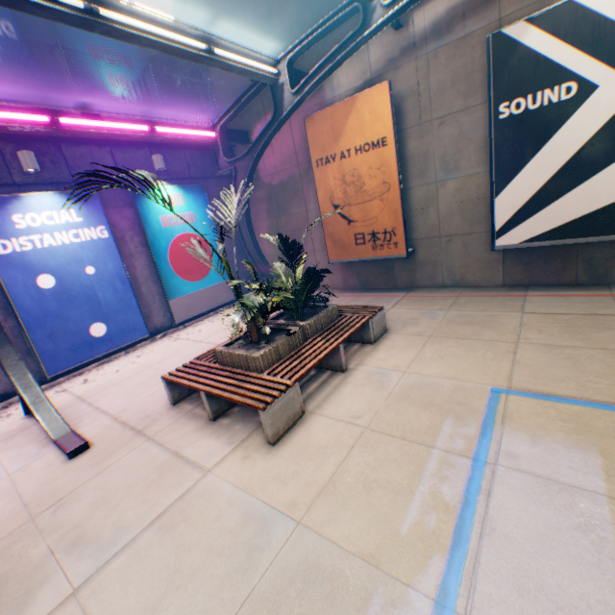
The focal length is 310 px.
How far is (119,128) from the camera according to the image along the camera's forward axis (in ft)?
26.4

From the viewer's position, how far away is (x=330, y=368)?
579 cm

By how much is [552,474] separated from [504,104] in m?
7.01

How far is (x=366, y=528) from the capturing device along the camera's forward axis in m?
2.85

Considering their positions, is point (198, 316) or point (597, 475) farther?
point (198, 316)

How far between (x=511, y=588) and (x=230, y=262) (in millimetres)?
11566

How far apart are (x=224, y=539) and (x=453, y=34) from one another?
10.5 m

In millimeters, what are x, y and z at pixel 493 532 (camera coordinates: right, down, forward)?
(1577, 1911, 2607)

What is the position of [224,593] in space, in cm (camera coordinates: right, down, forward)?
(-69, 239, 257)

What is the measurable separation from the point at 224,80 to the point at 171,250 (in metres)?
6.73

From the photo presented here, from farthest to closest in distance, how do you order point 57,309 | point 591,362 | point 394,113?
point 394,113
point 57,309
point 591,362

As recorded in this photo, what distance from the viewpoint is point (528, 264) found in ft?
25.8

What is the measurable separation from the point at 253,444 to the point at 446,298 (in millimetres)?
6430

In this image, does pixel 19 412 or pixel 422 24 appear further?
pixel 422 24

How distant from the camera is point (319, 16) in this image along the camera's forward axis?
8.70 m

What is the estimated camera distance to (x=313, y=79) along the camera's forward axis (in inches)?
311

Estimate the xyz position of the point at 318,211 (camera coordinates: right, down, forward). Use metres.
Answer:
(0.39, -3.39, 10.89)

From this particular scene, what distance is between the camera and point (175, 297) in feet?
33.6

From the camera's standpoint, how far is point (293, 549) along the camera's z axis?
9.19ft

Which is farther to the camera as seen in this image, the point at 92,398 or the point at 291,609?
the point at 92,398

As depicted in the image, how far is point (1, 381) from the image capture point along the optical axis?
710 centimetres

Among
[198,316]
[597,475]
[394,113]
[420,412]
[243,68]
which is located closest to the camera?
[597,475]

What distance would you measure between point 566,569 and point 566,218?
6.67 meters
